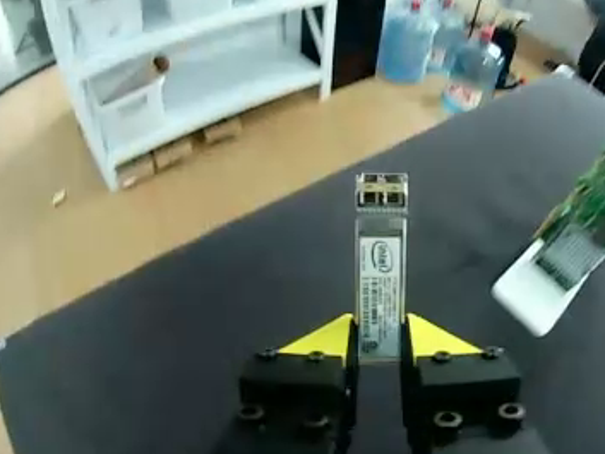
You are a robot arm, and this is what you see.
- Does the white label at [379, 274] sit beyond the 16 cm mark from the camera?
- No
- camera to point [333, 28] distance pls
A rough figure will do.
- 147 cm
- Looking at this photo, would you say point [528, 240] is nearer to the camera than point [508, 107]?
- Yes
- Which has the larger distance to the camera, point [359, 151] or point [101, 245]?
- Point [359, 151]
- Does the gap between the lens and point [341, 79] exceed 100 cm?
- Yes
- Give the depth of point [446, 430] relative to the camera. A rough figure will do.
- 6 cm
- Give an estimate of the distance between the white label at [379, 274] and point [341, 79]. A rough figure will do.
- 187 cm
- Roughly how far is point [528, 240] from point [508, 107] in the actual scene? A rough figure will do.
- 30 cm
